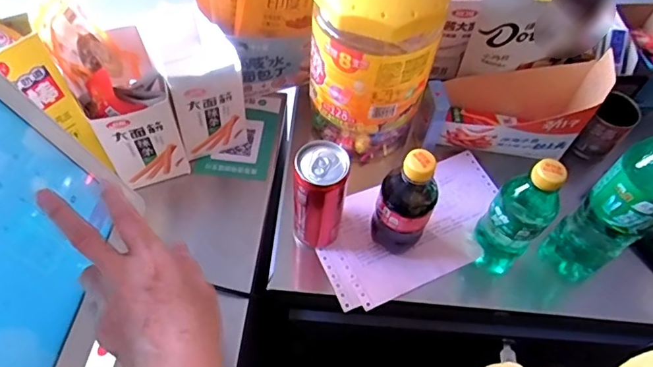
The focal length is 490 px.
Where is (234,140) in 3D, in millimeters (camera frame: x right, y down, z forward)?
(-120, -56, 636)

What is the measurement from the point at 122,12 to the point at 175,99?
2066 mm

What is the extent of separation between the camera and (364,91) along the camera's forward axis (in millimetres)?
541

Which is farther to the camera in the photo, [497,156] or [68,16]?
[497,156]

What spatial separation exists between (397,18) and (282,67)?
23.3 centimetres

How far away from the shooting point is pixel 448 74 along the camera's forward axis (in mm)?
729

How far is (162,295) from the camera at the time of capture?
0.32 meters

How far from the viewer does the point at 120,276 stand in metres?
0.32

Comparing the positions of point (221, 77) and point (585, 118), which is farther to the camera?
point (585, 118)

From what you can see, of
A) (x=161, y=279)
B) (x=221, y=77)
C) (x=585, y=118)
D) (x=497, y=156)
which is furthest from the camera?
(x=497, y=156)

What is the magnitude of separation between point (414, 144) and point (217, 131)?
0.28 metres

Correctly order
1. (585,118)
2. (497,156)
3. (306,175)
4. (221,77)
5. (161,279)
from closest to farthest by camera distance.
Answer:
1. (161,279)
2. (306,175)
3. (221,77)
4. (585,118)
5. (497,156)

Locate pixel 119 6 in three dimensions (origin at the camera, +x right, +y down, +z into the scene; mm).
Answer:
(-976, -836, 2289)

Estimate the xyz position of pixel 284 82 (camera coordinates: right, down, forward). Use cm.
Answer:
(-5.8, -14.3, 68.6)

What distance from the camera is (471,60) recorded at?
655 millimetres

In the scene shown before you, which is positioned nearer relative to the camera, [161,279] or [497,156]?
[161,279]

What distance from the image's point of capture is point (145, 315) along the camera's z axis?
0.31 metres

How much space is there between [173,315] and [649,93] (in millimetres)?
737

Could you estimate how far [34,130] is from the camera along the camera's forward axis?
0.35 meters

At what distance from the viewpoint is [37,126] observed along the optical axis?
354 millimetres

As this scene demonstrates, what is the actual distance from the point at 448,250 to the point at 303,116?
283mm

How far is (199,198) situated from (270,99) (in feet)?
0.56

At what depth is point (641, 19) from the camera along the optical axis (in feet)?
2.61
